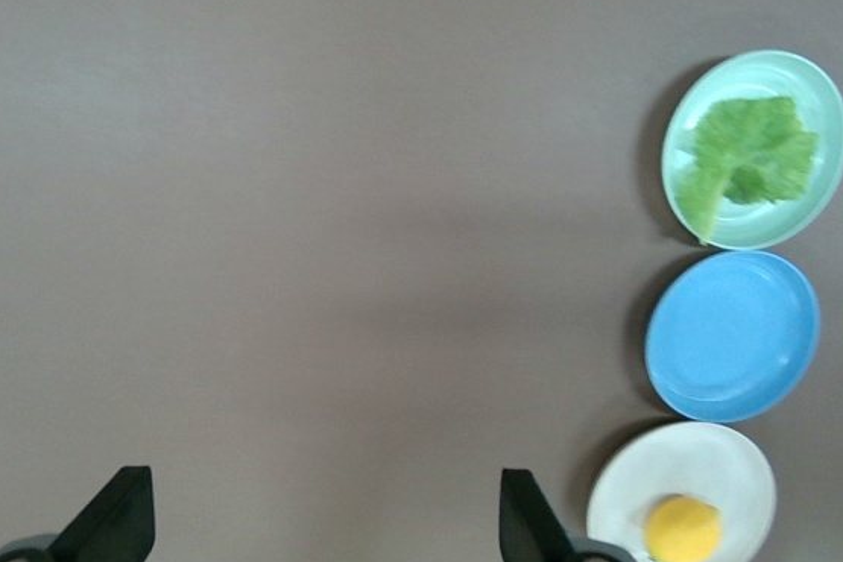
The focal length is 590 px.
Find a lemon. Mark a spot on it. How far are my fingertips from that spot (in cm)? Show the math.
Where the fingertips would meet: pixel (326, 502), depth ≈ 16.4 cm
Lemon: pixel (682, 532), depth ≈ 67.1 cm
Ahead = object depth − fingertip depth = 67.1 − 16.4 = 50.7 cm
Right of the fingertips ≈ 37.8 cm
Down from the fingertips ≈ 22.8 cm
Straight-line distance = √(ahead² + right² + down²) = √(50.7² + 37.8² + 22.8²) = 67.2 cm
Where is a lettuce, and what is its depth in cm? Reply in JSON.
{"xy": [749, 158], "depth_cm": 59.9}
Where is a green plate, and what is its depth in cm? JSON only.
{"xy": [784, 224], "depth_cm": 62.1}
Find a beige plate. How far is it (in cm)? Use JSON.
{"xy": [679, 457], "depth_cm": 68.5}
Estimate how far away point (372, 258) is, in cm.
60.7
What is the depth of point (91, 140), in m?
0.558
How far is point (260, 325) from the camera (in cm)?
61.2
